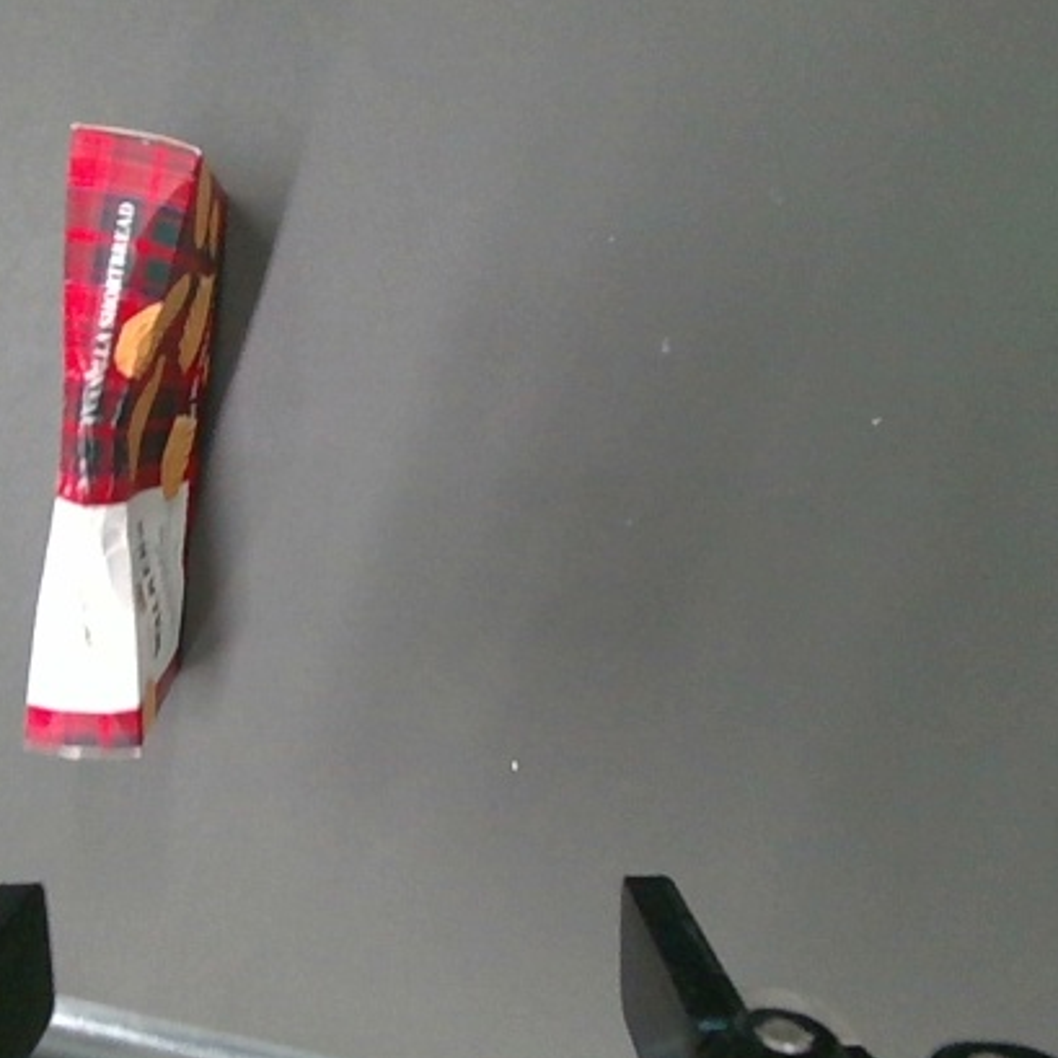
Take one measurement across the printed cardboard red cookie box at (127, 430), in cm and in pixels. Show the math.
Physical size ≈ 21.1 cm
Opposite edges: (102, 753), (151, 134)
Size in pixels = √((151 - 102)² + (753 - 134)²) = 621 px
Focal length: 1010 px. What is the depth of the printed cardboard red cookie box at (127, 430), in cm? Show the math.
Distance from the camera = focal length · physical size / size in pixels = 1010 · 21.1 / 621 = 34.3 cm
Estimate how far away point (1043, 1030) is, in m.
0.569
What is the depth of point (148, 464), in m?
0.387
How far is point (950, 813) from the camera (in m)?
0.532
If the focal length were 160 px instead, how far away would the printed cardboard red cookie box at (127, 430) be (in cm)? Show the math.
Distance from the camera = focal length · physical size / size in pixels = 160 · 21.1 / 621 = 5.4 cm
